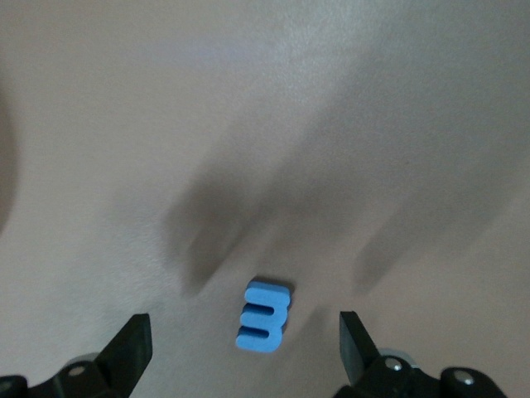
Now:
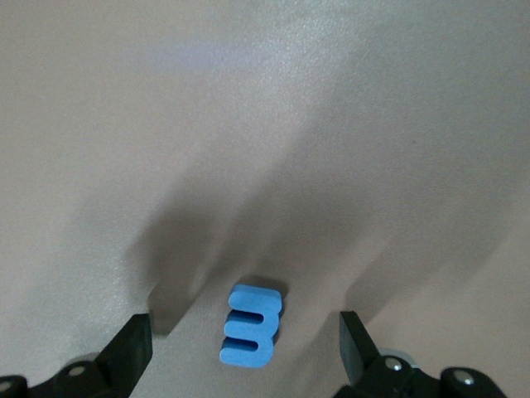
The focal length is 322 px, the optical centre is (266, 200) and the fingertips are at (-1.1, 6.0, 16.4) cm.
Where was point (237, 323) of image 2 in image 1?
[251, 314]
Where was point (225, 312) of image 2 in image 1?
[241, 304]
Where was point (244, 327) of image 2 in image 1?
[257, 317]
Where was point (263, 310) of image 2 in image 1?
[274, 304]
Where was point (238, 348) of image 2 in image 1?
[251, 336]
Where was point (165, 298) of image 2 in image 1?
[188, 287]
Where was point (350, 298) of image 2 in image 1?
[351, 294]
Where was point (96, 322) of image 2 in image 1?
[124, 305]
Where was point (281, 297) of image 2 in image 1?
[289, 293]
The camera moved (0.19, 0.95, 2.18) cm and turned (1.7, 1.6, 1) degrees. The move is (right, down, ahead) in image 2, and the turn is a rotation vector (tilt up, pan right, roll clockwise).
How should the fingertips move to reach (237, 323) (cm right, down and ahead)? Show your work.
Match in image 1: (251, 314)
Lens distortion: small
Corrected for the turn = (251, 314) rotated by (-1.7, -1.6, -1) degrees = (244, 325)
Disparity in x = 244 - 237 = 7 px, too small to triangulate
Depth by eye ≈ 14.6 cm
Right of the camera = (x - centre x) · depth / focal length = (237 - 266) · 14.6 / 322 = -1.3 cm
Down from the camera = (y - centre y) · depth / focal length = (323 - 200) · 14.6 / 322 = 5.6 cm
Offset = (right, down, depth) - fingertips = (-1.3, 5.6, 14.6) - (-1.1, 6.0, 16.4) = (-0.2, -0.4, -1.8) cm
Between the fingers? yes
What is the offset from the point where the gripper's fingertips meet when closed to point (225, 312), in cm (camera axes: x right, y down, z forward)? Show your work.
Match in image 1: (241, 304)
Lens distortion: small
Corrected for the turn = (241, 304) rotated by (-1.7, -1.6, -1) degrees = (234, 315)
Disparity in x = 234 - 225 = 9 px, too small to triangulate
Depth by eye ≈ 15.3 cm
Right of the camera = (x - centre x) · depth / focal length = (225 - 266) · 15.3 / 322 = -1.9 cm
Down from the camera = (y - centre y) · depth / focal length = (312 - 200) · 15.3 / 322 = 5.3 cm
Offset = (right, down, depth) - fingertips = (-1.9, 5.3, 15.3) - (-1.1, 6.0, 16.4) = (-0.8, -0.7, -1.1) cm
Between the fingers? yes
